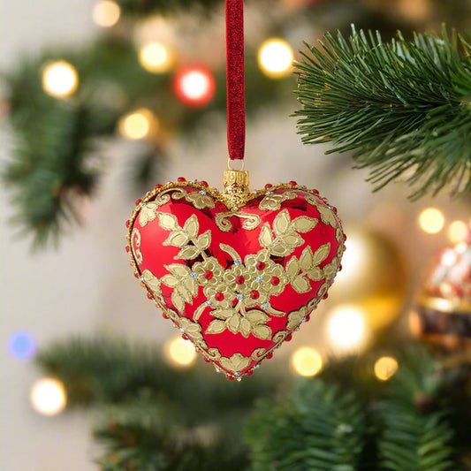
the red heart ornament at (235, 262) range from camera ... 17 inches
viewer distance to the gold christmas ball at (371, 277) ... 24 inches
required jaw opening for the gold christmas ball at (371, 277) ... 3 inches
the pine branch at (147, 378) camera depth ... 26 inches
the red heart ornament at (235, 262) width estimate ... 4 inches
